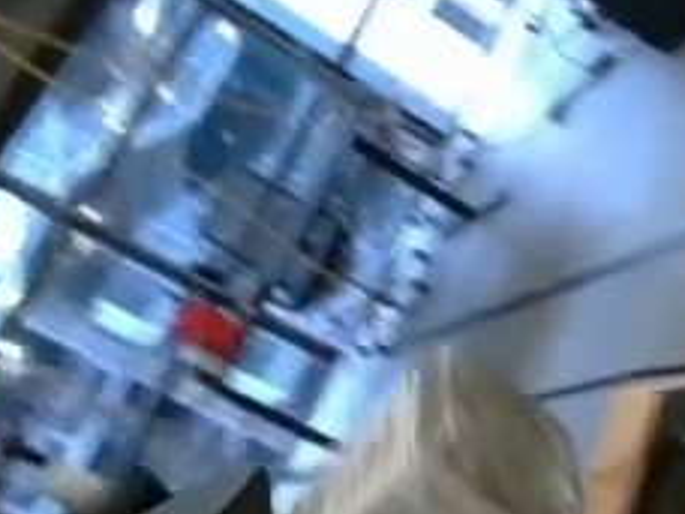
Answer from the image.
**Question:** How far does the point at <383, 76> lie from the point of view of this shot?
[1] 0.61 m
[2] 2.44 m
[3] 4.90 m
[4] 1.22 m
**Answer:** 3

**Question:** Please determine how far apart the point at <256, 136> and the point at <383, 76> are.
[1] 1.51 m
[2] 0.69 m
**Answer:** 2

**Question:** I'd like to know the distance between the point at <476, 184> and the point at <377, 160>.
[1] 0.61 m
[2] 0.14 m
[3] 0.37 m
[4] 0.23 m
**Answer:** 1

**Question:** Guess how far the point at <187, 341> is from the lens.
[1] 7.97 m
[2] 4.52 m
**Answer:** 2

**Question:** What's the spatial distance between the point at <340, 67> and the point at <377, 193>?
[1] 0.44 m
[2] 0.62 m
**Answer:** 2

